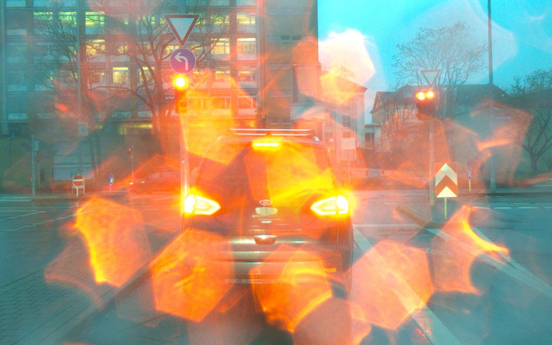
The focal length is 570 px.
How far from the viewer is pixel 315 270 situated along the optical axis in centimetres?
548

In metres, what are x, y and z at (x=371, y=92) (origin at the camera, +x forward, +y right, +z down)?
(16.38, 2.75, -2.19)

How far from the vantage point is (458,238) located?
1087cm

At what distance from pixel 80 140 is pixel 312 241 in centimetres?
2790

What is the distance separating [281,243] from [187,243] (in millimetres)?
906

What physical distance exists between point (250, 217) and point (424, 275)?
334 inches

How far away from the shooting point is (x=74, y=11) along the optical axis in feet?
41.8

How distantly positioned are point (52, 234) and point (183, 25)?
62.8 feet

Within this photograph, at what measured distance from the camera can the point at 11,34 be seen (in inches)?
3117

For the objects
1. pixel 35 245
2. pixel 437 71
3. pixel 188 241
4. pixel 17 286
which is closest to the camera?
pixel 188 241

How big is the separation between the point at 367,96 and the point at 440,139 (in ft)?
7.83

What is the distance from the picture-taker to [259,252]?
5503mm

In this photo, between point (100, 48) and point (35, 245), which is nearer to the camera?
point (100, 48)

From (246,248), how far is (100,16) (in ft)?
30.1

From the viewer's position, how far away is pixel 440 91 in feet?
52.7

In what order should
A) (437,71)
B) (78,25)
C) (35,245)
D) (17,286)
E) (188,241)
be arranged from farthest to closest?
(35,245) → (437,71) → (78,25) → (17,286) → (188,241)

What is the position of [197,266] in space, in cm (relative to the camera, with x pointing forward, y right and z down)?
(553, -74, 85)

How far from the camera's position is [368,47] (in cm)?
1626

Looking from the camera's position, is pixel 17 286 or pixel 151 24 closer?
pixel 17 286

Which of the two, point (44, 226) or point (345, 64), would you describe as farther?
point (44, 226)

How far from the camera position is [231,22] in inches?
530

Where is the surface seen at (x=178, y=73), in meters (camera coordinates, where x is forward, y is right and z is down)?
(13.38, -2.25, -2.17)

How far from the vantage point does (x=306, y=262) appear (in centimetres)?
549
